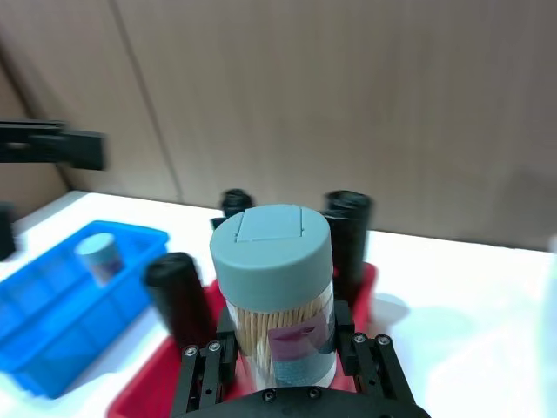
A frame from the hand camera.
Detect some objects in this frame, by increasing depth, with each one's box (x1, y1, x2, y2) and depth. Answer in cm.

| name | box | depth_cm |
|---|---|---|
| red plastic basket | [108, 264, 377, 418] | 31.0 |
| blue plastic basket | [0, 221, 168, 398] | 49.0 |

